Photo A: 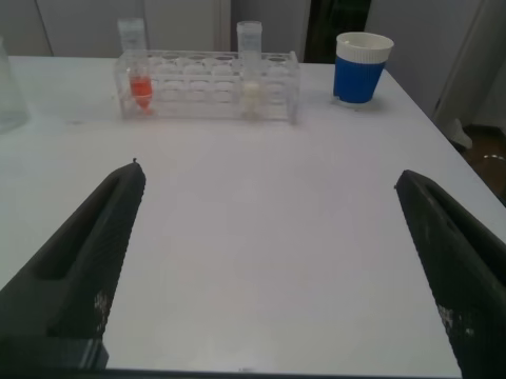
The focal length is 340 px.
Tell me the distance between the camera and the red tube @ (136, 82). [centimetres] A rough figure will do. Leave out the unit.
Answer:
45
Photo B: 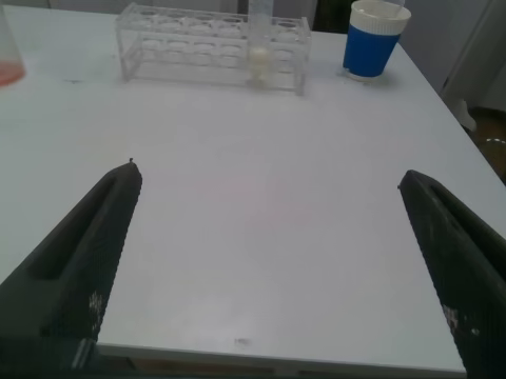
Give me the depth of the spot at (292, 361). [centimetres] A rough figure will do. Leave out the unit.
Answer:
21
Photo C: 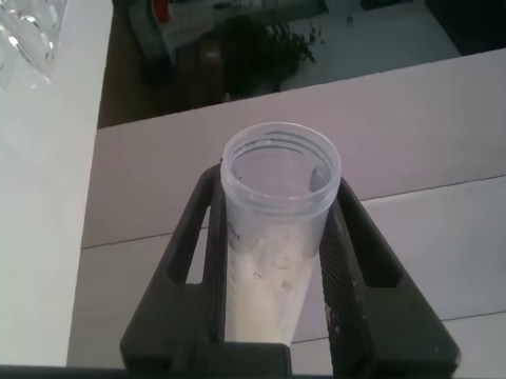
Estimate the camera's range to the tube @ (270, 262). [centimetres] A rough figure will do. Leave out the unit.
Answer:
11
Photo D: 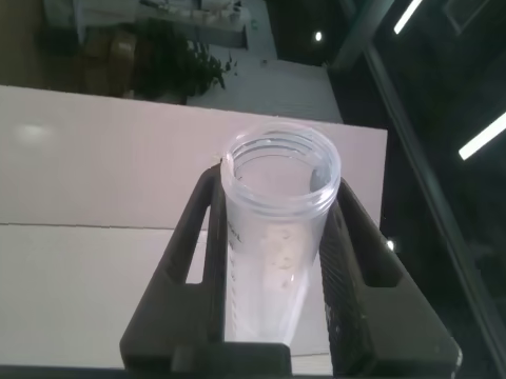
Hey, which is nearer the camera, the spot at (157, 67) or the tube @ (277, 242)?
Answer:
tube @ (277, 242)
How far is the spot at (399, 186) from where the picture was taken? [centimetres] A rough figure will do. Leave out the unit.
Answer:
367
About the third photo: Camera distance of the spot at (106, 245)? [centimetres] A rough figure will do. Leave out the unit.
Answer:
119
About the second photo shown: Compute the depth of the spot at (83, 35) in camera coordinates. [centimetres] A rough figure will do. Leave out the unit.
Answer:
54
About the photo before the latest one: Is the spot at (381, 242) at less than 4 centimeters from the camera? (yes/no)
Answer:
no
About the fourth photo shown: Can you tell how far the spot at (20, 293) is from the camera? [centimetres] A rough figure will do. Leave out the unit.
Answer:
88
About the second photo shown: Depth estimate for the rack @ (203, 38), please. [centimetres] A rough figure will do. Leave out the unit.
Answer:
44
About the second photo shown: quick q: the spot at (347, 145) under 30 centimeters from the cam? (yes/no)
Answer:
no
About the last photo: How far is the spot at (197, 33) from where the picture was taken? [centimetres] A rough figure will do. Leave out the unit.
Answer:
360
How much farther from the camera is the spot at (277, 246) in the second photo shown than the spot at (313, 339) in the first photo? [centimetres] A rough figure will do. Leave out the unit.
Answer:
4
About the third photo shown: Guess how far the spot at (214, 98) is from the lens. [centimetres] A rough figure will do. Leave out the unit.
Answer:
350
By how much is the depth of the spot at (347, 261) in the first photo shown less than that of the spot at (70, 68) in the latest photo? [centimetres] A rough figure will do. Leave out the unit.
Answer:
277
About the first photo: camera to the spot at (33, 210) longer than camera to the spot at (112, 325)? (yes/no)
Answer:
yes
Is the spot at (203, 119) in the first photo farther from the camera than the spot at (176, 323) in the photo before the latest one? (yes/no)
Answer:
yes
